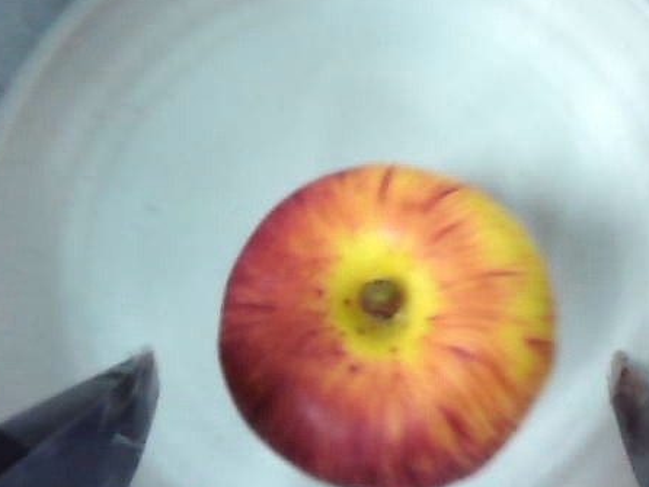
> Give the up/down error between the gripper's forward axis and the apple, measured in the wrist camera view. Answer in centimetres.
up 1.5
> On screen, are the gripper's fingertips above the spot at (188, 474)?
yes
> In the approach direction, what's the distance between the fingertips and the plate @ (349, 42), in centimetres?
9.7
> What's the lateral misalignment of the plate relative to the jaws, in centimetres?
left 1.2
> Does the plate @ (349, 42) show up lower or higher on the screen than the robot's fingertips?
higher
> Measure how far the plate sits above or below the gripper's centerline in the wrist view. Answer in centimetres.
up 5.7
